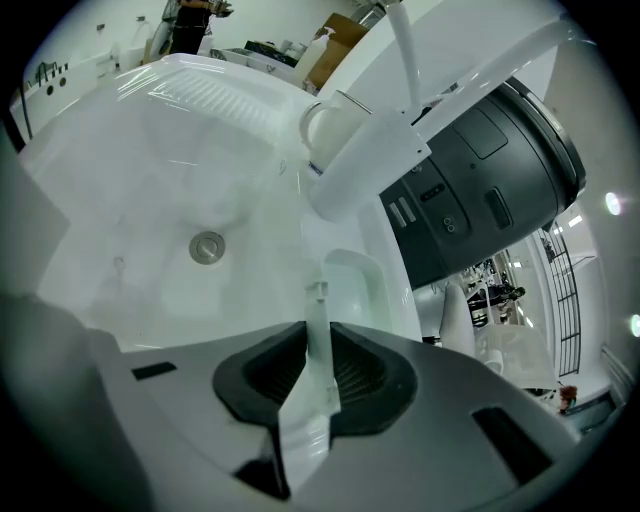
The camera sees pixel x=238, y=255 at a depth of 23 cm.
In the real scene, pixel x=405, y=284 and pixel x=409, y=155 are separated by 12 cm, point to point.
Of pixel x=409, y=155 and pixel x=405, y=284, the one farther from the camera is pixel x=405, y=284.
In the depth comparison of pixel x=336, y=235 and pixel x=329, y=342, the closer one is pixel x=329, y=342.
